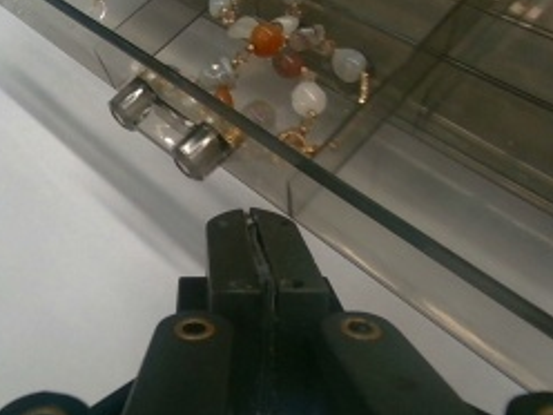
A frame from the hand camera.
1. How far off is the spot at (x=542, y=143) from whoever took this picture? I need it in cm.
16.1
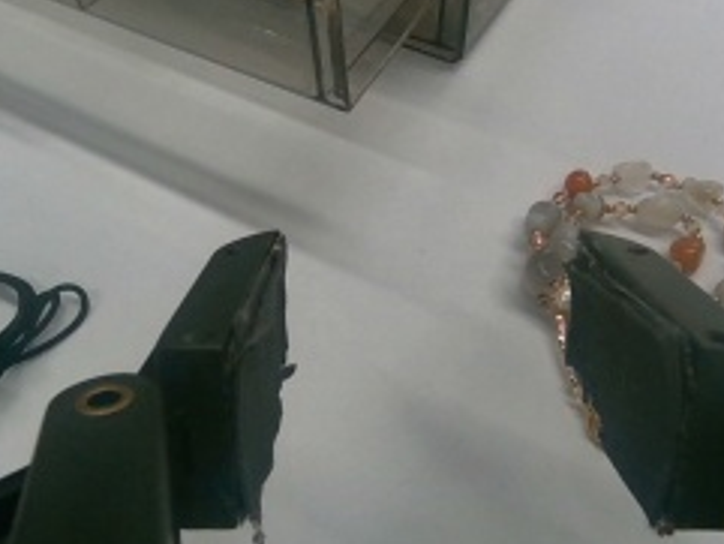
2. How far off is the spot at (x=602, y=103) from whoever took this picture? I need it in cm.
19.0
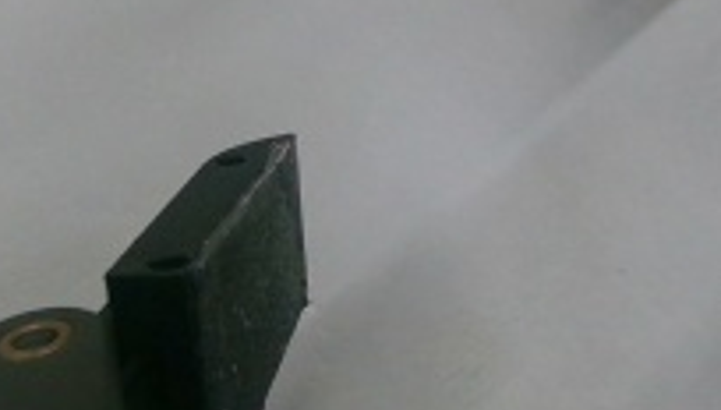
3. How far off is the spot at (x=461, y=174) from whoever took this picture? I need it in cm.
14.6
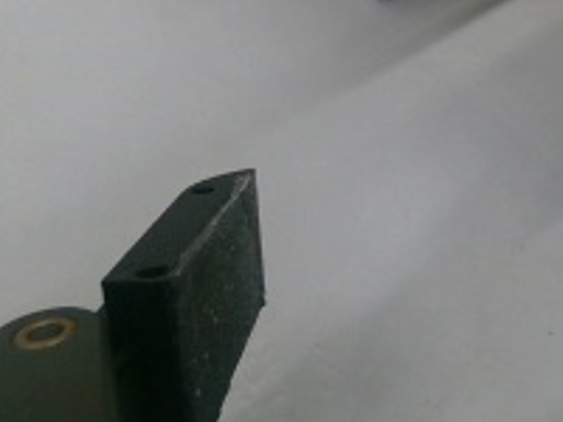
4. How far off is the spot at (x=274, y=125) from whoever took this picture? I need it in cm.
18.1
